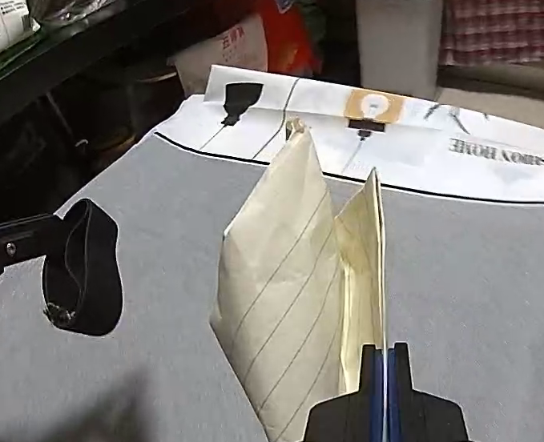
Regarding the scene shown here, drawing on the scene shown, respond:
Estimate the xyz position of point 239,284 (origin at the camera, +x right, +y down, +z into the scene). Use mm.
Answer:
(-8, 16, 126)

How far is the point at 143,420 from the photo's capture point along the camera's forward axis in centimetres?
28.8

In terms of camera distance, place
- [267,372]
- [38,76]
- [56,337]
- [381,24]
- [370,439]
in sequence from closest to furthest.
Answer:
[370,439], [267,372], [56,337], [38,76], [381,24]

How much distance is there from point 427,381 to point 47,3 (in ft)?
1.77

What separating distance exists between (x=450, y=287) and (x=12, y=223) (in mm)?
279

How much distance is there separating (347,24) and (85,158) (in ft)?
2.72

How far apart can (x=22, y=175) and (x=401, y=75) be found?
0.85 m

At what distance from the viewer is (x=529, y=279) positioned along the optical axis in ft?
1.02

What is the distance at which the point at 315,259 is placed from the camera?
0.436 ft

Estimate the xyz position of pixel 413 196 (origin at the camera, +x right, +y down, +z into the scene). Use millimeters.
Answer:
(122, -22, 414)

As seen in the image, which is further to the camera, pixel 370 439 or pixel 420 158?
pixel 420 158

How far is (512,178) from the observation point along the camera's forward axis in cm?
40.5

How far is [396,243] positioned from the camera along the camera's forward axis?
37.2cm

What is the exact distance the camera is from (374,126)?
494 mm

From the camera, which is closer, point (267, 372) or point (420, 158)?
point (267, 372)

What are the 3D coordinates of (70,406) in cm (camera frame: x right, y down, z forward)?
(-14.4, 12.2, 30.2)

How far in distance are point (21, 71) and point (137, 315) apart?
26.7cm

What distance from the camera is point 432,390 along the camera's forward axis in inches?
10.42

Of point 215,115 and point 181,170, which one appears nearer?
point 181,170

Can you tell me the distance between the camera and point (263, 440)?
0.27 meters

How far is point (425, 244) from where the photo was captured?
0.36m

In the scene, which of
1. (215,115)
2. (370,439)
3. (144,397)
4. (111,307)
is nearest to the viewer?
(370,439)

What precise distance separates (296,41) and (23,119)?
2.034 feet
